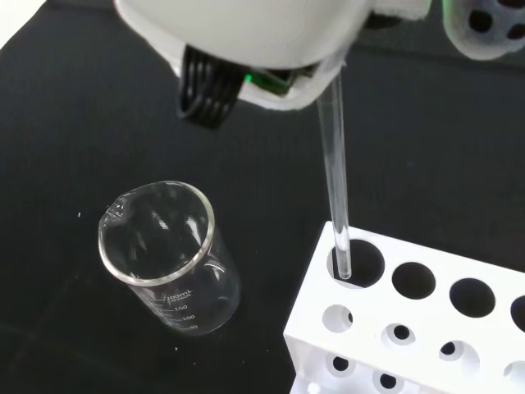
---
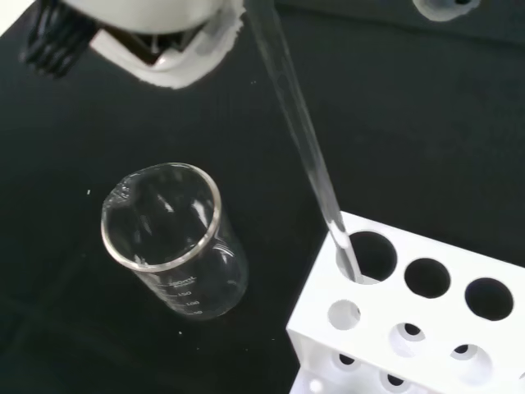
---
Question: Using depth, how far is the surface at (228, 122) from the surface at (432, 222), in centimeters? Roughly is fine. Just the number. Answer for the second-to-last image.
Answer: 20

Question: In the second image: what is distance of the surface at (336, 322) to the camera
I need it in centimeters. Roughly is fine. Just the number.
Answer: 24

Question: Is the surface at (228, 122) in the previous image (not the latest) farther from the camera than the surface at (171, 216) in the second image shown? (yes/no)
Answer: Yes

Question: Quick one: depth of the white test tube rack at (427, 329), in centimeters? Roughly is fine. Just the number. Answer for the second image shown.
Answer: 23

